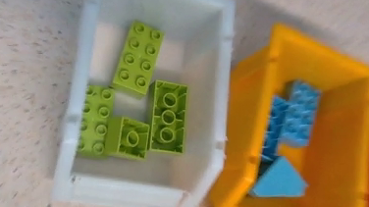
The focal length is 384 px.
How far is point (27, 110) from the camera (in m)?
0.328
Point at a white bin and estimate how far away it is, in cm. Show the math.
Location: (155, 196)
Edges: (72, 79), (227, 104)
Apparent size = √((227 - 72)² + (104 - 79)²) = 157 px
True size ≈ 12.0 cm
Depth = focal length × true size / apparent size = 384 × 12.0 / 157 = 29.4 cm
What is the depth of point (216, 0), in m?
0.309
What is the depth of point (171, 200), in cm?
31.2
